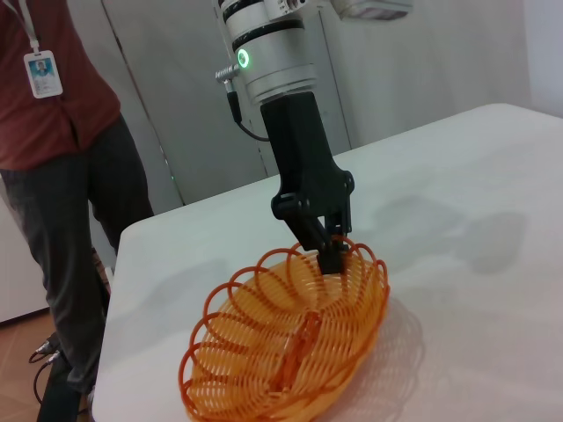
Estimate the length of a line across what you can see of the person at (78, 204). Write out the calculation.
Physical size ≈ 31.3 cm
Edges: (17, 214), (147, 194)
Size in pixels = √((147 − 17)² + (214 − 194)²) = 132 px
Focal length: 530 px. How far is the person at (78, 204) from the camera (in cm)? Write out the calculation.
Depth = focal length × physical size ÷ size in pixels = 530 × 31.3 ÷ 132 = 125.7 cm
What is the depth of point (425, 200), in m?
0.592
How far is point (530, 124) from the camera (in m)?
0.718
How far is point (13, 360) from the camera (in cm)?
184.5
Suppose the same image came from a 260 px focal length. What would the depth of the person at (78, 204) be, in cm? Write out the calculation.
Depth = focal length × physical size ÷ size in pixels = 260 × 31.3 ÷ 132 = 61.7 cm
